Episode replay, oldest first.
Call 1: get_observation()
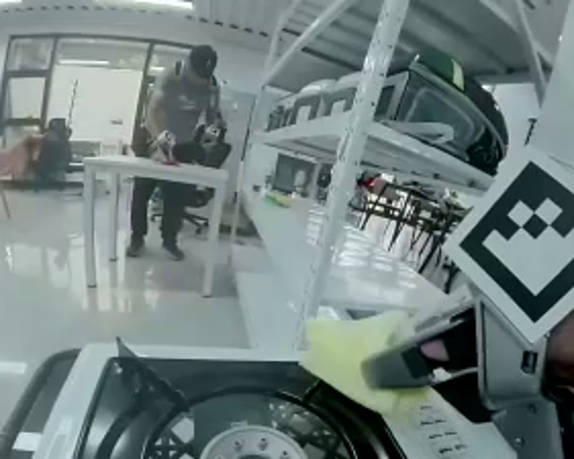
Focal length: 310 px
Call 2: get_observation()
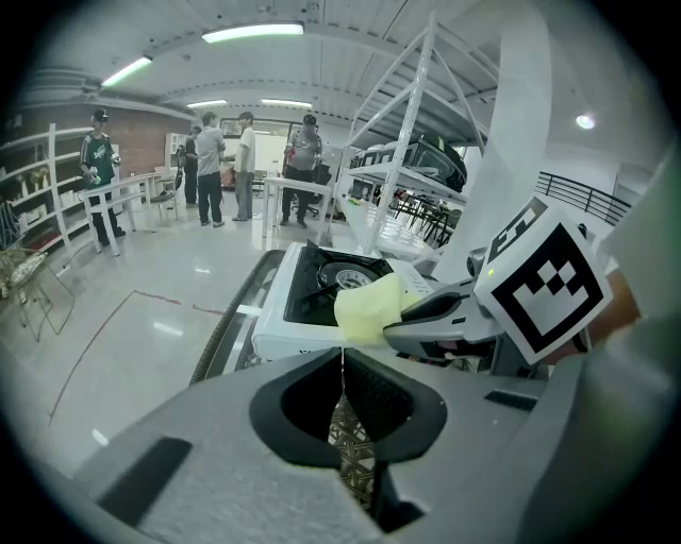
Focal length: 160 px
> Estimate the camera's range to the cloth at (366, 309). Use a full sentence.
The z-distance from the camera to the cloth at (366, 309) is 17.9 cm.
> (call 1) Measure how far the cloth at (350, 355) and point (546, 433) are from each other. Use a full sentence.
As the crow flies, the cloth at (350, 355) to point (546, 433) is 14.8 cm.
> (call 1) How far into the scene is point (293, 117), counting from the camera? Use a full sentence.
Point (293, 117) appears at a camera distance of 149.1 cm.
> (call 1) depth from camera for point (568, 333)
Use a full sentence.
Point (568, 333) sits 9.2 cm from the camera.
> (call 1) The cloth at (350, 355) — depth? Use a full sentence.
Along the camera's viewing axis, the cloth at (350, 355) is 21.9 cm out.
